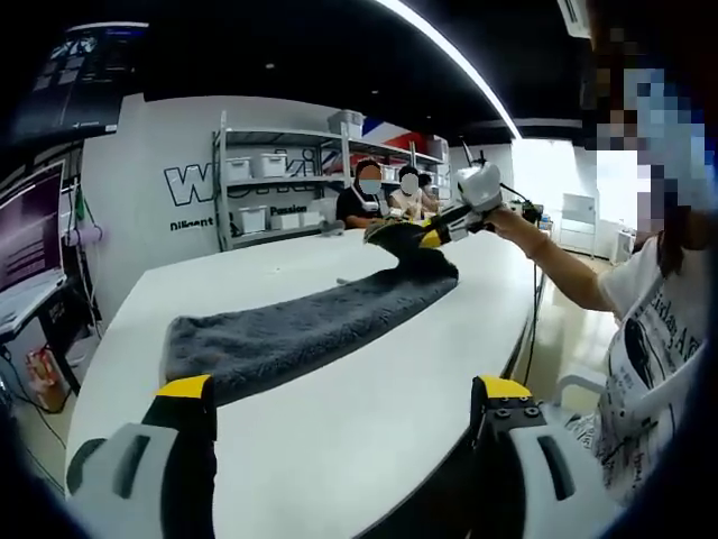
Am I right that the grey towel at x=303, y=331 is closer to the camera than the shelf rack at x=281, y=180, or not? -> Yes.
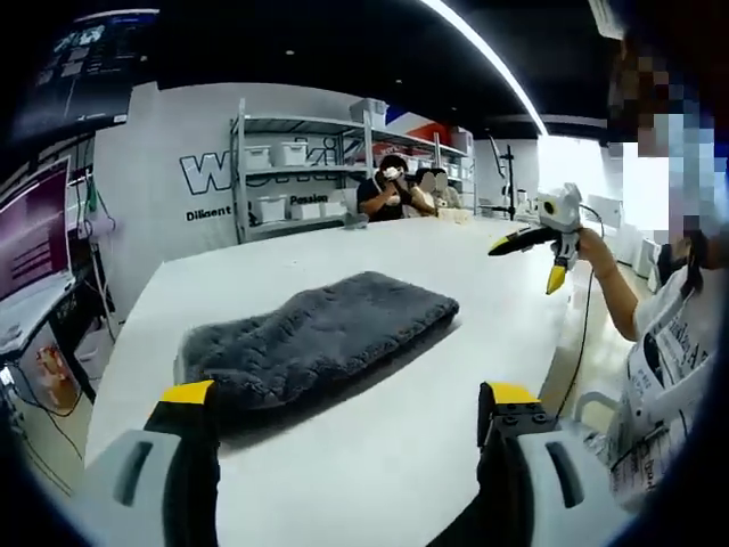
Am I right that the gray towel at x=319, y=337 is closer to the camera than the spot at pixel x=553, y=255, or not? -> Yes.
